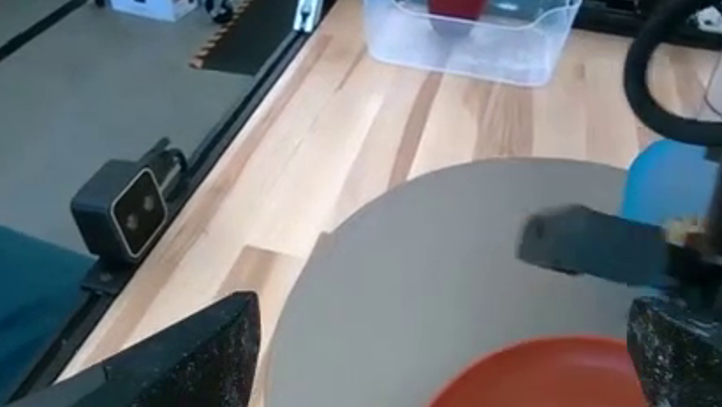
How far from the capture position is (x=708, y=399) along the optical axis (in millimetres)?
79

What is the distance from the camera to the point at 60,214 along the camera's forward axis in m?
1.67

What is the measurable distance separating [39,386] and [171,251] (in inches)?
4.26

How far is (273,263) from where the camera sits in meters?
0.37

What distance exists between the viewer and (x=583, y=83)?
1.792 feet

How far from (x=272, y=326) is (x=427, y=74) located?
0.31m

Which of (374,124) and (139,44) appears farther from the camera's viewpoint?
(139,44)

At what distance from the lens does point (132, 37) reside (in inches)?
97.31

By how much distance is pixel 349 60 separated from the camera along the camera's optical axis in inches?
22.34

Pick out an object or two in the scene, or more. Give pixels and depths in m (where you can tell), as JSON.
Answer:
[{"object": "round grey-beige mat", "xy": [388, 279], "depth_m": 0.360}, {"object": "clear plastic tub", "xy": [476, 14]}]

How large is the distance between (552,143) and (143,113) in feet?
6.04

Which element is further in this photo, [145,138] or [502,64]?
[145,138]

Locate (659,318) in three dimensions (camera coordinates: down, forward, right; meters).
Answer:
(0.019, 0.092, 0.050)

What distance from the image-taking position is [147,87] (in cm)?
217.7

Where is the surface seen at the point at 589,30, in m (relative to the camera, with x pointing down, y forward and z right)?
(-0.194, 0.632, 0.257)

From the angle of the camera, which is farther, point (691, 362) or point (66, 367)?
point (66, 367)

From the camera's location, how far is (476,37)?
523 mm

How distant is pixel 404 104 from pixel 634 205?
0.23 m
